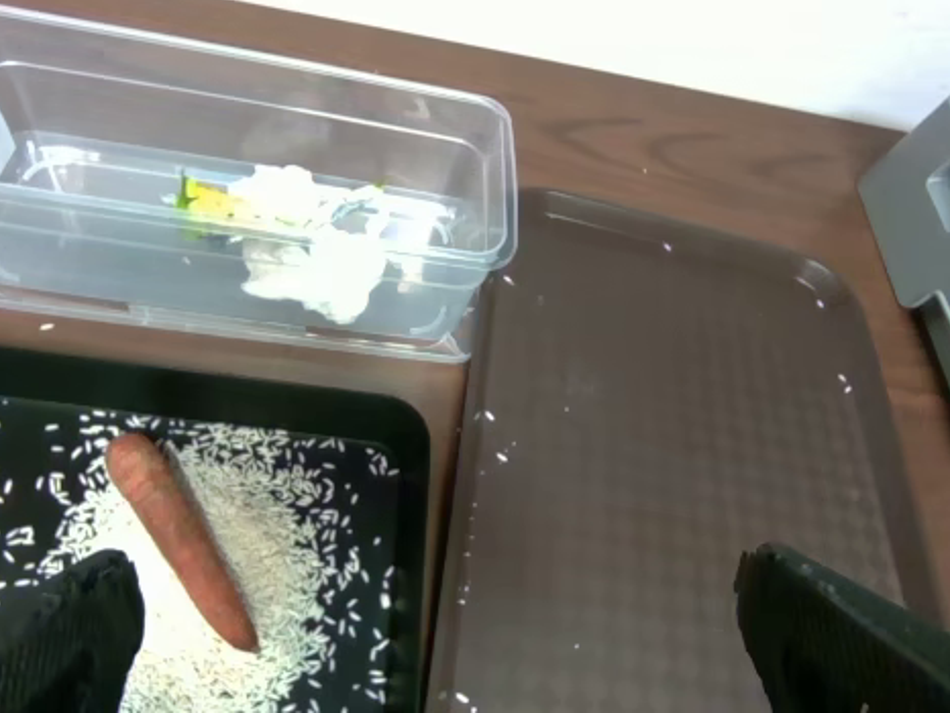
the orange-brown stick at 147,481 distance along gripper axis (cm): 18.6
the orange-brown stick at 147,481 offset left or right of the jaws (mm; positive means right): -138
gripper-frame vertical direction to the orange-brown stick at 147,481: down
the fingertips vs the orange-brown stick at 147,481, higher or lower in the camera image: lower
